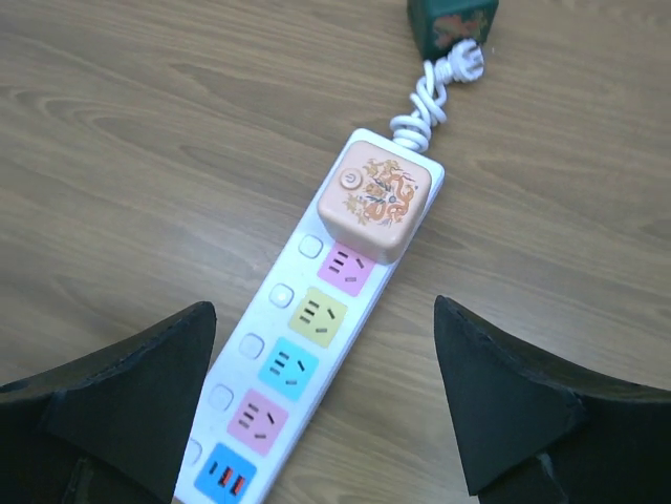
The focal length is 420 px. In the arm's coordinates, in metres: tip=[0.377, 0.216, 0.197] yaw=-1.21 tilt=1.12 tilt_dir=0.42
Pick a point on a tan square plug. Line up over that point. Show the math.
Tan square plug: at (371, 204)
Going straight down, the gripper lands at: (356, 332)
Error right in the image ≈ 0.016 m
Error up in the image ≈ 0.071 m
Image right, in the arm's axes = (cos(yaw), sin(yaw)) = (cos(-1.21), sin(-1.21)) = (0.353, -0.936)
Image up, in the arm's axes = (-sin(yaw), cos(yaw)) = (0.936, 0.353)
Move = error right × image right + error up × image up = 0.016 × (0.353, -0.936) + 0.071 × (0.936, 0.353) = (0.072, 0.010) m
Goal = tip + move = (0.377, 0.216) + (0.072, 0.010) = (0.449, 0.226) m
Length of the move = √(0.072² + 0.010²) = 0.073 m
Lined up before moving (within 0.02 m)? 0.073 ≥ 0.02, so no
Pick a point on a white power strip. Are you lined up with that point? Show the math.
White power strip: at (271, 375)
Going straight down, the gripper lands at: (356, 332)
Error right in the image ≈ -0.061 m
Error up in the image ≈ -0.028 m
Image right, in the arm's axes = (cos(yaw), sin(yaw)) = (cos(-1.21), sin(-1.21)) = (0.353, -0.936)
Image up, in the arm's axes = (-sin(yaw), cos(yaw)) = (0.936, 0.353)
Move = error right × image right + error up × image up = -0.061 × (0.353, -0.936) + (-0.028) × (0.936, 0.353) = (-0.048, 0.047) m
Goal = tip + move = (0.377, 0.216) + (-0.048, 0.047) = (0.329, 0.263) m
Length of the move = √((-0.048)² + 0.047²) = 0.067 m
Lined up (within 0.02 m)? 0.067 ≥ 0.02, so no
